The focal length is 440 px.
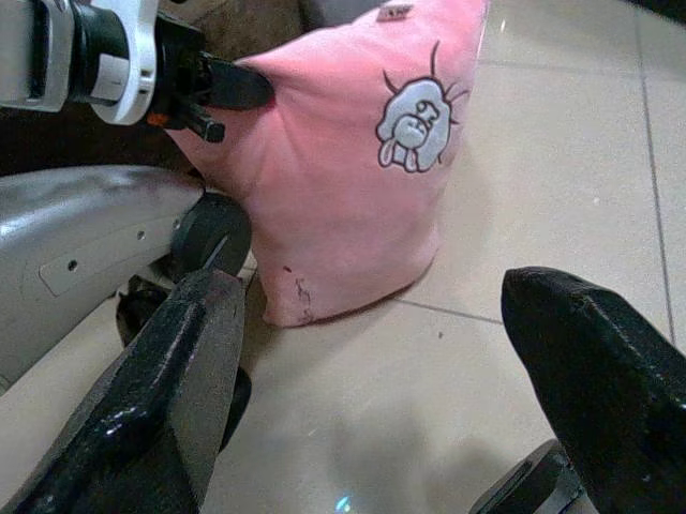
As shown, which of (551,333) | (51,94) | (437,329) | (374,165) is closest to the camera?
(551,333)

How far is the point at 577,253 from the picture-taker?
0.61 m

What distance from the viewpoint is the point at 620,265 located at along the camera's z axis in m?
0.60

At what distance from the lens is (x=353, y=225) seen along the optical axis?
0.43m

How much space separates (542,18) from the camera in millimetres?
893

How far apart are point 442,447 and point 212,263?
342 mm

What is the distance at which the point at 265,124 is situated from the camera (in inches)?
13.48

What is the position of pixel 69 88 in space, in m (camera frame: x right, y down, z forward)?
(-0.133, -0.081, 0.213)

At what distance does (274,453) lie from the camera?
511 mm

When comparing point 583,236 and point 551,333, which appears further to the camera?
point 583,236

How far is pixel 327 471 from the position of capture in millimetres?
497

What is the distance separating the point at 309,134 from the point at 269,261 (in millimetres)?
170

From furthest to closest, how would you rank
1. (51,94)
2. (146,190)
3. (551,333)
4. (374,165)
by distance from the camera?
(374,165), (146,190), (51,94), (551,333)

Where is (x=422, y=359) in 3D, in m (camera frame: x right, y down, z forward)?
(0.102, 0.134, 0.556)

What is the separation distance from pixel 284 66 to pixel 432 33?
0.12 meters

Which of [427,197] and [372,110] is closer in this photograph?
[372,110]

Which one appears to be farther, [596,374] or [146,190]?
[146,190]

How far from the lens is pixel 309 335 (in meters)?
0.58

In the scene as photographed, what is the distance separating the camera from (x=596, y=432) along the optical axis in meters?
0.07

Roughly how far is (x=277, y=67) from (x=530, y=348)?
0.28 metres

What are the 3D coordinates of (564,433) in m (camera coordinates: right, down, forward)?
(0.041, 0.033, 0.081)

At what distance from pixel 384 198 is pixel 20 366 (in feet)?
0.97

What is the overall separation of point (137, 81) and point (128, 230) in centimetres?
9.6
